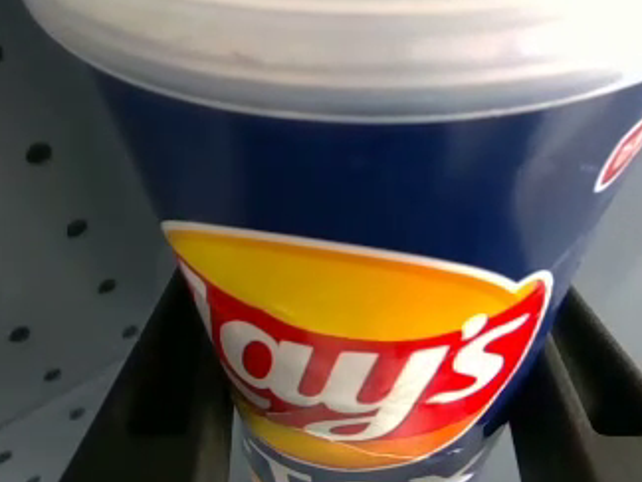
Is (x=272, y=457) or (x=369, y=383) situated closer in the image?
(x=369, y=383)

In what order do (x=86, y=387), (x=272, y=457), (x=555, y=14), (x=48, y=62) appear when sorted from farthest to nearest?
1. (x=86, y=387)
2. (x=48, y=62)
3. (x=272, y=457)
4. (x=555, y=14)

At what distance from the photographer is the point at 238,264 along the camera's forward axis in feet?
0.205

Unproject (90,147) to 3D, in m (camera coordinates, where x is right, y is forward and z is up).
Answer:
(-0.050, 0.141, 0.020)

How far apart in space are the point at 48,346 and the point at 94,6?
0.152 meters

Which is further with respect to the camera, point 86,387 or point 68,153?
point 86,387

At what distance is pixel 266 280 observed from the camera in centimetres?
6.2

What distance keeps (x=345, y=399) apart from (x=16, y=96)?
0.089 meters

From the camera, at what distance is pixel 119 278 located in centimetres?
17.6

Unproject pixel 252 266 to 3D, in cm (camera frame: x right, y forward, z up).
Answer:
(-0.6, 6.2, -0.3)

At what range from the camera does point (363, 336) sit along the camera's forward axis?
0.065 m

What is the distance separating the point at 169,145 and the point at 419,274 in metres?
0.025

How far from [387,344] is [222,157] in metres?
0.027

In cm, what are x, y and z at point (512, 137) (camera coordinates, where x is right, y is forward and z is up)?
(1.4, 4.9, 0.8)

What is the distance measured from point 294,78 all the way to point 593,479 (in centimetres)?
5.5

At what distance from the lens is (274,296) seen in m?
0.064

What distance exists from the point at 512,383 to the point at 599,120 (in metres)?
0.043

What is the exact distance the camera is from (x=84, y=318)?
0.179 m

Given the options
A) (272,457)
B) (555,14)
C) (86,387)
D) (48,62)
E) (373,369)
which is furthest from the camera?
(86,387)

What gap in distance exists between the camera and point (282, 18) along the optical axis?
4.3 cm

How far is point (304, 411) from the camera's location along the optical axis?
0.258ft

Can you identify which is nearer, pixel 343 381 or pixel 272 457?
pixel 343 381

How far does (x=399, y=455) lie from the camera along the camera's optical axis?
0.086 metres
